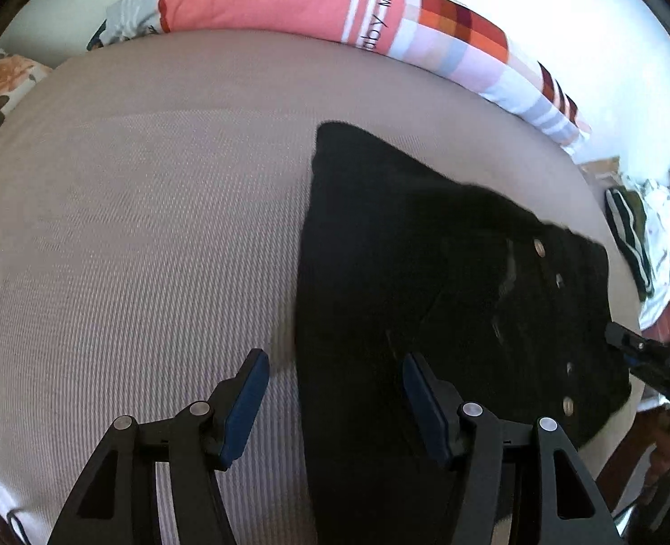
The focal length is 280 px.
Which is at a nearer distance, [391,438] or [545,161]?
[391,438]

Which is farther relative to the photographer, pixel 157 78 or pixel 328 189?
pixel 157 78

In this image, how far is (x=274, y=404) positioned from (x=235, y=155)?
0.157 m

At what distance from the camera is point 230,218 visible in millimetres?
149

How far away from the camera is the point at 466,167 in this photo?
0.242m

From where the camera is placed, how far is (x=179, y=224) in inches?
5.46

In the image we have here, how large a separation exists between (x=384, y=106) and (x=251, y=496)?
331mm

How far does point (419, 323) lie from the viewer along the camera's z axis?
0.389 ft

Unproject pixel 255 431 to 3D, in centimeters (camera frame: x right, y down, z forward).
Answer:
(-3.6, 7.2, 10.7)

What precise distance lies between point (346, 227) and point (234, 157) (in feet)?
0.332

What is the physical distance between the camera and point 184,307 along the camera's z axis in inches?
4.80

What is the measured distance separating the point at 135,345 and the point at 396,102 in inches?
12.63

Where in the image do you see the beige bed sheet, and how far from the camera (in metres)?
[131,225], 0.130 metres

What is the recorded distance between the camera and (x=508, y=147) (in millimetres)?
313

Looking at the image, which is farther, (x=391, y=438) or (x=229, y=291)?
(x=229, y=291)

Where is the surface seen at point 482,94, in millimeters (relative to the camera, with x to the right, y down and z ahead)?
(273, -331, 380)

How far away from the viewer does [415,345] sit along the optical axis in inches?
4.52

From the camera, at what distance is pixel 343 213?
5.15 inches
